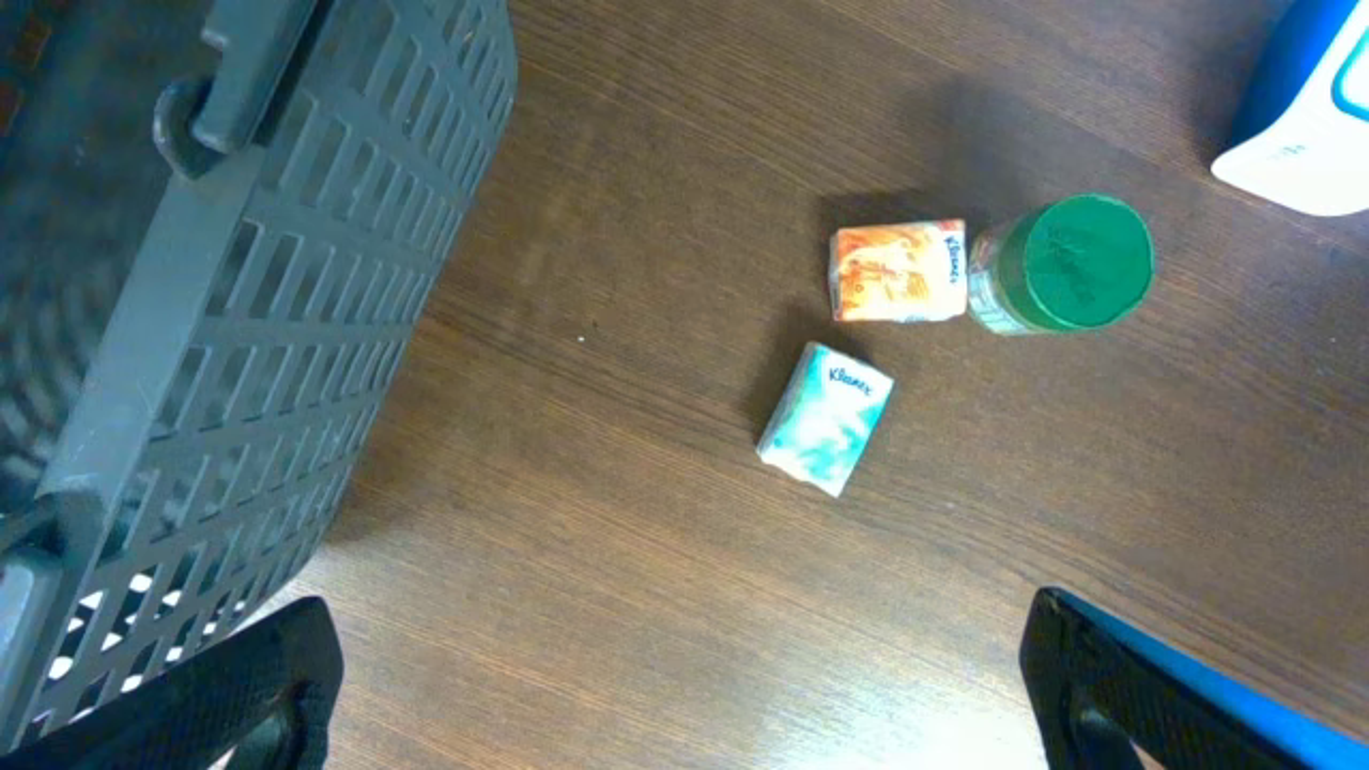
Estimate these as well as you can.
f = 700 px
The way the white barcode scanner must go, vertically in the frame, to land at the crinkled packet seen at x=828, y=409 is down.
Pushing the crinkled packet to the grey basket seen at x=193, y=469 moves it, in depth from the camera, closer
Since the grey basket seen at x=193, y=469 won't move, the crinkled packet must go to the left in the image to meet it.
To place the crinkled packet at the white barcode scanner, the robot would have to move it horizontally to the right in the image.
the white barcode scanner is the destination; in depth from the camera, the grey basket seen at x=193, y=469 goes farther
In image terms, the vertical direction the white barcode scanner must move to reach the grey basket seen at x=193, y=469 is down.
